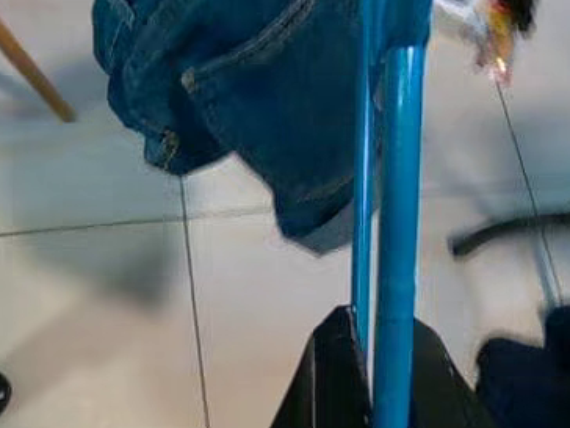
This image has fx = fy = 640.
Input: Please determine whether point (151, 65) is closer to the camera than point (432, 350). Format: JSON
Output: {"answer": false}
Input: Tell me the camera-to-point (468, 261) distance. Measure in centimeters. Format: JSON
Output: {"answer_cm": 91.1}
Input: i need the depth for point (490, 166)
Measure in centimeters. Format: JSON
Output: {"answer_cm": 95.2}
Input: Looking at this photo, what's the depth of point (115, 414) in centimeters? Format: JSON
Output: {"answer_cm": 81.1}
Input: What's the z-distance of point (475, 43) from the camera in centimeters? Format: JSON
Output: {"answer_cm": 101.3}
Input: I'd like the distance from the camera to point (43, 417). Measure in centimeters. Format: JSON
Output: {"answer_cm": 80.3}
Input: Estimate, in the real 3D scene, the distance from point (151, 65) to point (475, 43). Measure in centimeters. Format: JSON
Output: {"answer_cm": 76.2}
